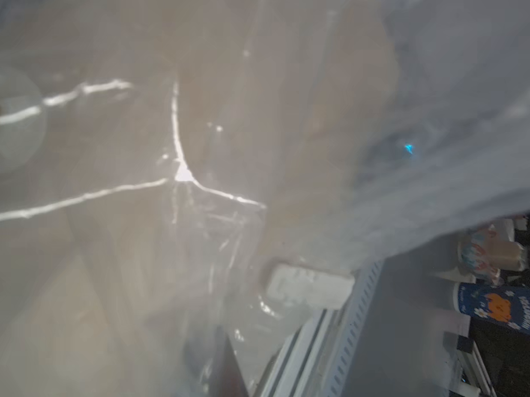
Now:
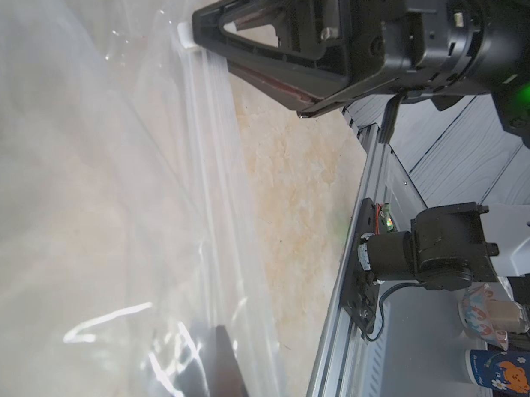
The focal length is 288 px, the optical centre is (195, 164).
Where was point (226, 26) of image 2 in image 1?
out of view
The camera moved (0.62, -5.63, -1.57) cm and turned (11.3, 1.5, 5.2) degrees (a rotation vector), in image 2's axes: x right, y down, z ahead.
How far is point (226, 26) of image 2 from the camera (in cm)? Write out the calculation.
Same point in image 1: out of view, so can't triangulate
Depth by eye: about 15.5 cm
